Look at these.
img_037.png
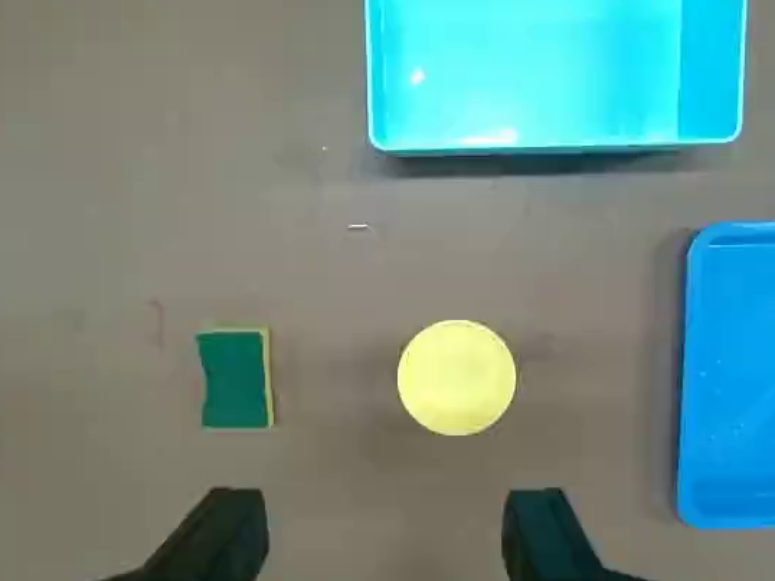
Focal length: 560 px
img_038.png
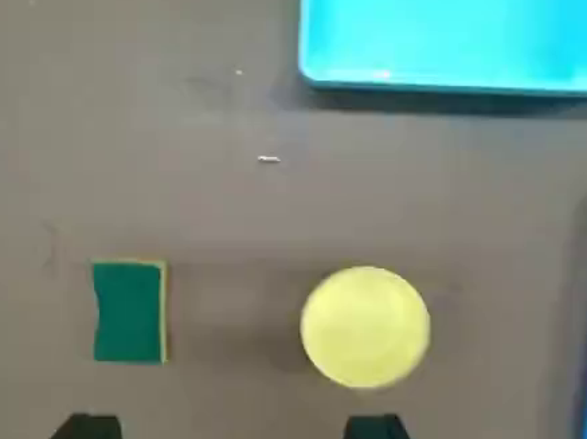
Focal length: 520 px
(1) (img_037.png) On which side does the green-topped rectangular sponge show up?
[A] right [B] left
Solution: [B]
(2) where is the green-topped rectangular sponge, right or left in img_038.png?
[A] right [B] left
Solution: [B]
